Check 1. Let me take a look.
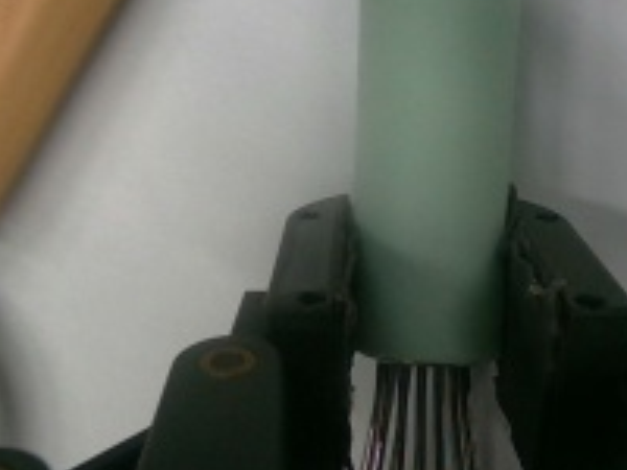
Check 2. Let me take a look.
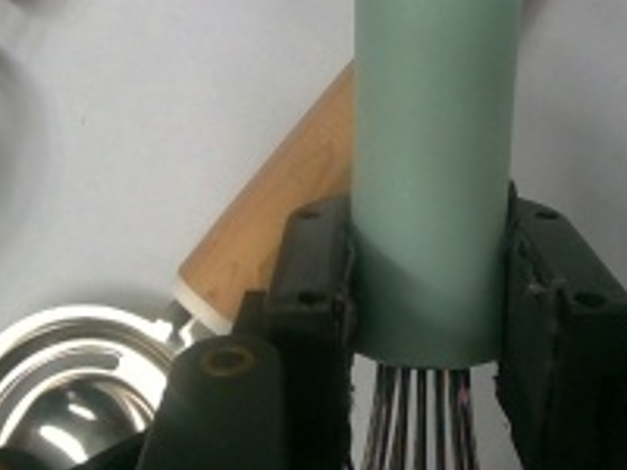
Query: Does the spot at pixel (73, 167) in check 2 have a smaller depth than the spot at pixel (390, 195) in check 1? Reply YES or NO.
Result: NO
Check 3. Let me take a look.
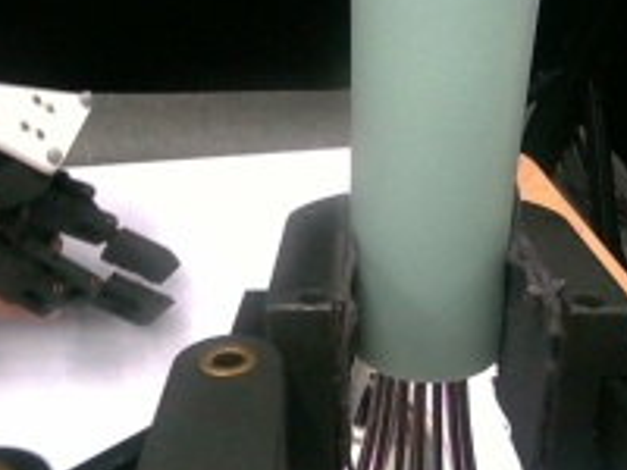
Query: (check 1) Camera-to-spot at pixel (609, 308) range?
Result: around 72 mm
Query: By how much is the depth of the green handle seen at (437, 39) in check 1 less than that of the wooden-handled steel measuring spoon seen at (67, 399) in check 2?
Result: 75 mm
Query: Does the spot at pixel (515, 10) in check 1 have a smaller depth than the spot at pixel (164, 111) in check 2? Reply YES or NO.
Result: YES
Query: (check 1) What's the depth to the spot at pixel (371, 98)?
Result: around 87 mm
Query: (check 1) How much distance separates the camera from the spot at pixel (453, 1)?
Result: around 80 mm
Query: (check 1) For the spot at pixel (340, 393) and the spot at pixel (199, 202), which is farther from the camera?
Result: the spot at pixel (199, 202)
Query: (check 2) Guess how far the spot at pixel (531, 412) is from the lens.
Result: around 82 mm
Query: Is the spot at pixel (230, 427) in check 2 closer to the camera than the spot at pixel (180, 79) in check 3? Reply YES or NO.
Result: YES
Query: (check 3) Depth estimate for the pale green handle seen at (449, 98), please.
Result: around 82 mm
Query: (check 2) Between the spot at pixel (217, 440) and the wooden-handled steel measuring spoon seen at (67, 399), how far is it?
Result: around 107 mm
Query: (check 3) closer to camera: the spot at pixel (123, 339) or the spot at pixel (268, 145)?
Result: the spot at pixel (123, 339)
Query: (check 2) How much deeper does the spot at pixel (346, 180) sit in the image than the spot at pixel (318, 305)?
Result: around 65 mm
